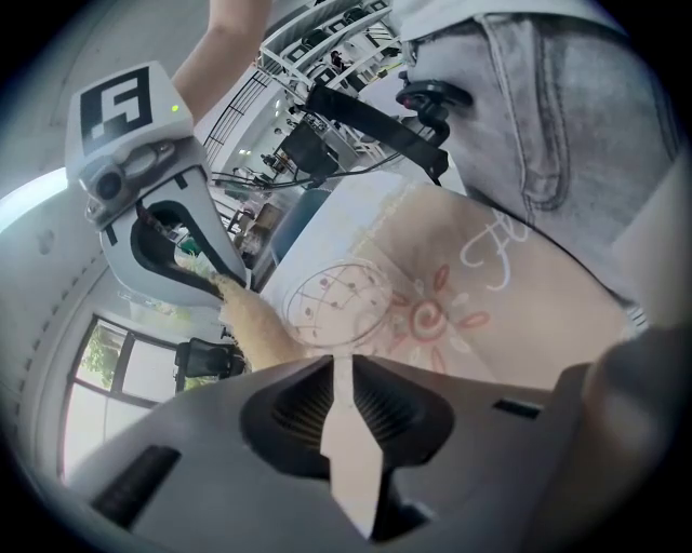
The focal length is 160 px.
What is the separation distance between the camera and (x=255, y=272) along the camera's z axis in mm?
2746

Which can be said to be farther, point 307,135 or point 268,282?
point 307,135

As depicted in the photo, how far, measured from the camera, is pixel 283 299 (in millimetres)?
391

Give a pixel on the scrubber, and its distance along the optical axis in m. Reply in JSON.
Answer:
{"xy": [260, 324], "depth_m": 0.097}

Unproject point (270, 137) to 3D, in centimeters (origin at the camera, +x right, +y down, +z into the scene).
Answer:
(-203.4, -390.6, 355.3)

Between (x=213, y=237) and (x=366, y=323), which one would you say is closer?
(x=213, y=237)

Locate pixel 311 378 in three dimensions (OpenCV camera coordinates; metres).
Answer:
(-0.016, 0.054, 0.077)

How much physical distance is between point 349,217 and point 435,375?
30.5cm

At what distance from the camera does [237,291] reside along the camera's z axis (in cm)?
10.0

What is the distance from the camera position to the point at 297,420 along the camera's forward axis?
6.0 centimetres

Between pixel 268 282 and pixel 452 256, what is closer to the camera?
pixel 452 256

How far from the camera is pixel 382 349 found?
0.177m

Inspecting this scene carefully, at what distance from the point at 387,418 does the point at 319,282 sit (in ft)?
0.850

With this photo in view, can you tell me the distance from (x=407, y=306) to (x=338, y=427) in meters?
0.185

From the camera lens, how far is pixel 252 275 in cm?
280.7

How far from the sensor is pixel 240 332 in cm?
9.4

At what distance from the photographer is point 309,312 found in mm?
293

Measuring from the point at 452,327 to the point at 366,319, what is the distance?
0.340 feet

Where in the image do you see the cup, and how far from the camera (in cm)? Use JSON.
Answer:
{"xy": [343, 304], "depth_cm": 24.4}
